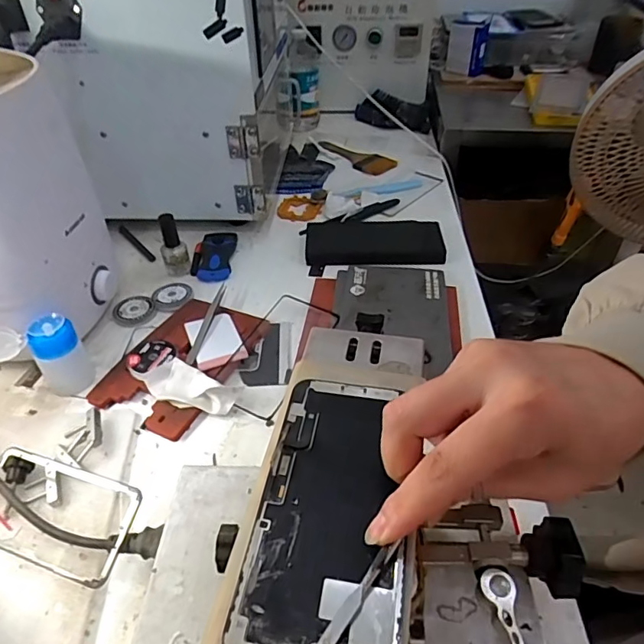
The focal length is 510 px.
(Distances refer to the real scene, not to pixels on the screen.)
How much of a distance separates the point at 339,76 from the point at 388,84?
93 millimetres

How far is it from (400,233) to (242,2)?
316 mm

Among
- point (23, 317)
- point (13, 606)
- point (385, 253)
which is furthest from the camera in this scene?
point (385, 253)

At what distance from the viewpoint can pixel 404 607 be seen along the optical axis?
0.667 ft

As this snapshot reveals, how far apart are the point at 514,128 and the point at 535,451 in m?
0.757

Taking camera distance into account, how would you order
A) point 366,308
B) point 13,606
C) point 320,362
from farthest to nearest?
1. point 366,308
2. point 13,606
3. point 320,362

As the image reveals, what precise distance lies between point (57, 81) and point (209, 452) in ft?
1.511

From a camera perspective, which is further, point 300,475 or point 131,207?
point 131,207

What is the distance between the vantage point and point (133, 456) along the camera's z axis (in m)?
0.439

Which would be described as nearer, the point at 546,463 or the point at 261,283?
the point at 546,463

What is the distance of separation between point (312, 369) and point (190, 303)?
325mm

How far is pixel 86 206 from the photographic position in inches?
20.41

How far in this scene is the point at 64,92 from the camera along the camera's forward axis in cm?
58.8

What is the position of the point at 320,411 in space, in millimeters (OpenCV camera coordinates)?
(-1, 49, 279)

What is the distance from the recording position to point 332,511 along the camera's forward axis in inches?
9.32

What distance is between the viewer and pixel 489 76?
96.3 centimetres

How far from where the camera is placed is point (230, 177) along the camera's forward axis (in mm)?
649

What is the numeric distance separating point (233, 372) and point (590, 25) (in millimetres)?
1054

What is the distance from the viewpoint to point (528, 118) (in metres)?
0.832

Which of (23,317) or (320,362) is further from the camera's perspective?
(23,317)

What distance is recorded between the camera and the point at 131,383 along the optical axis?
49.1cm

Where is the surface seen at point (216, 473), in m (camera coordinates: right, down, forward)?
(-0.069, 0.099, 0.332)

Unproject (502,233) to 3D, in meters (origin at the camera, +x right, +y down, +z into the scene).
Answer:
(0.328, -0.161, 0.923)
